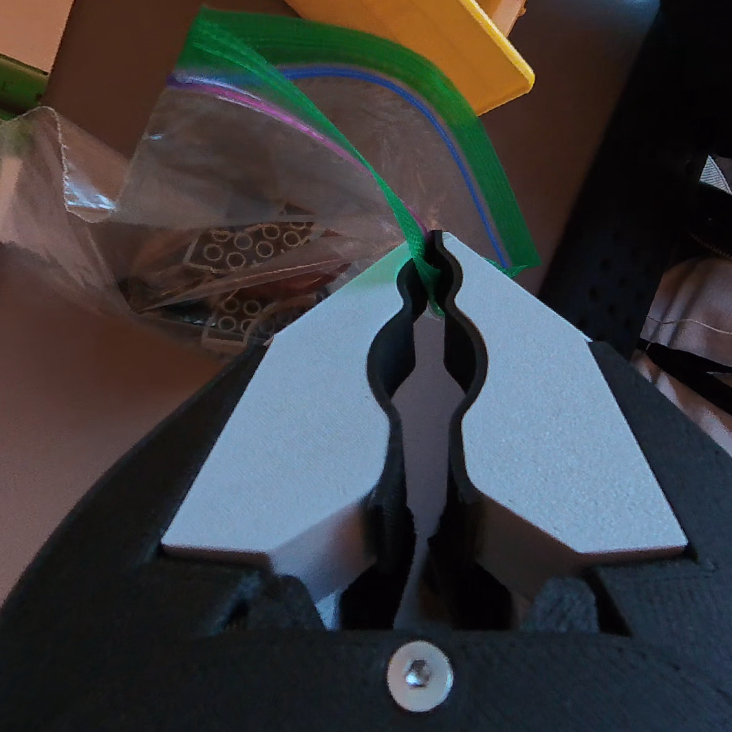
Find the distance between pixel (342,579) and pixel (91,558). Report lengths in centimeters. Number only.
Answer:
3.0
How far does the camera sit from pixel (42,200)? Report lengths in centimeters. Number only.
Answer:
16.1
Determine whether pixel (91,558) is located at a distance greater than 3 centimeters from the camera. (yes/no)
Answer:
yes
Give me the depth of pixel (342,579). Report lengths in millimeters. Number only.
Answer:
81
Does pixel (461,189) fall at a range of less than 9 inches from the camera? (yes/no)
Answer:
yes
